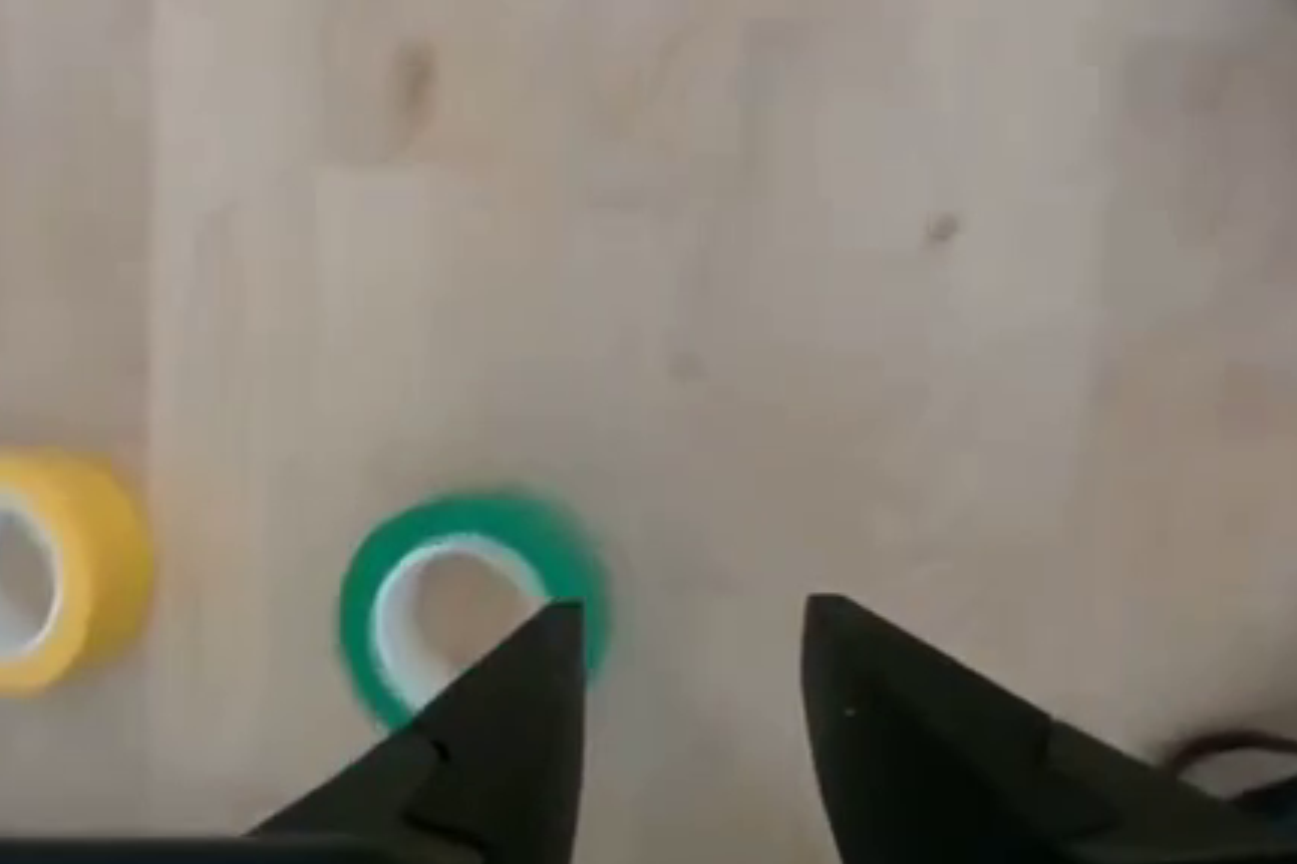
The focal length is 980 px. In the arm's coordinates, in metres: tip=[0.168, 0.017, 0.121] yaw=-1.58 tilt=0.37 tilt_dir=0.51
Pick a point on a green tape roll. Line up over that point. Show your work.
Green tape roll: pixel (510, 528)
Going straight down, the gripper lands at: (746, 527)
Offset right in the picture ≈ -0.054 m
Offset up in the picture ≈ 0.000 m
Picture right, in the arm's axes = (cos(yaw), sin(yaw)) = (cos(-1.58), sin(-1.58)) = (-0.009, -1.000)
Picture up, in the arm's axes = (-sin(yaw), cos(yaw)) = (1.000, -0.009)
Move = offset right × picture right + offset up × picture up = -0.054 × (-0.009, -1.000) + 0.000 × (1.000, -0.009) = (0.000, 0.054) m
New position = tip + move = (0.168, 0.017) + (0.000, 0.054) = (0.168, 0.071) m
Length of the move = √(0.000² + 0.054²) = 0.054 m
Lined up before the move (within 0.02 m)? 0.054 ≥ 0.02, so no
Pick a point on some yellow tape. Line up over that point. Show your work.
Yellow tape: pixel (1, 642)
Going straight down, the gripper lands at: (746, 527)
Offset right in the picture ≈ -0.188 m
Offset up in the picture ≈ -0.032 m
Picture right, in the arm's axes = (cos(yaw), sin(yaw)) = (cos(-1.58), sin(-1.58)) = (-0.009, -1.000)
Picture up, in the arm's axes = (-sin(yaw), cos(yaw)) = (1.000, -0.009)
Move = offset right × picture right + offset up × picture up = -0.188 × (-0.009, -1.000) + (-0.032) × (1.000, -0.009) = (-0.030, 0.188) m
New position = tip + move = (0.168, 0.017) + (-0.030, 0.188) = (0.138, 0.205) m
Length of the move = √((-0.030)² + 0.188²) = 0.190 m
Lined up before the move (within 0.02 m)? 0.190 ≥ 0.02, so no
